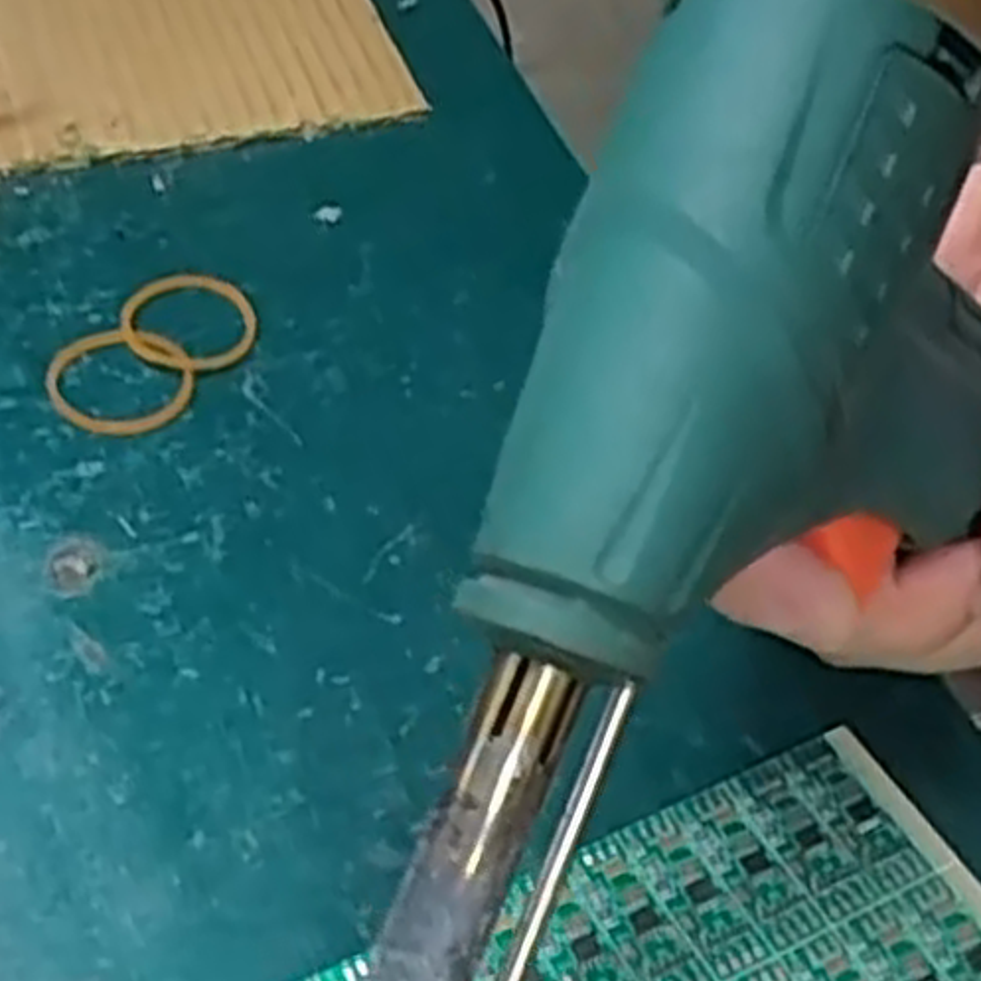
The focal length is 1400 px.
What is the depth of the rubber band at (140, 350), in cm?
31.5
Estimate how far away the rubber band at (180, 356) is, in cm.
32.8
